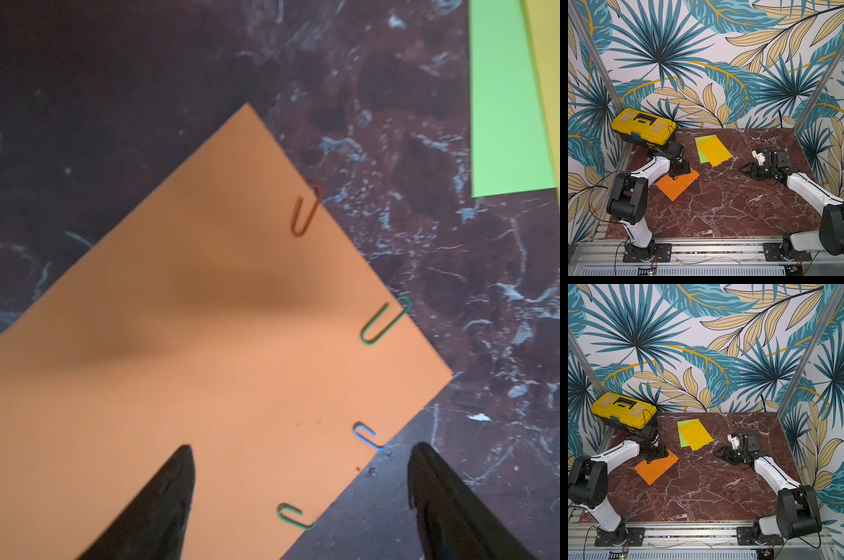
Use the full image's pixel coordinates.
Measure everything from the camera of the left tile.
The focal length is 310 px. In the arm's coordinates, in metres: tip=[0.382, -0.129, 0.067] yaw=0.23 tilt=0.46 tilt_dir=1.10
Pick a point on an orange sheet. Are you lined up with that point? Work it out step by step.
Orange sheet: at (145, 363)
Spot straight below the gripper: (272, 387)
Error right in the image ≈ -0.050 m
Error up in the image ≈ 0.016 m
Image right, in the arm's axes = (cos(yaw), sin(yaw)) = (cos(0.23), sin(0.23)) = (0.974, 0.228)
Image up, in the arm's axes = (-sin(yaw), cos(yaw)) = (-0.228, 0.974)
Move = error right · image right + error up · image up = -0.050 · (0.974, 0.228) + 0.016 · (-0.228, 0.974) = (-0.052, 0.004) m
New position = tip + move = (0.382, -0.129) + (-0.052, 0.004) = (0.330, -0.125) m
Distance to move = √((-0.052)² + 0.004²) = 0.052 m
Lined up (within 0.02 m)? 0.052 ≥ 0.02, so no
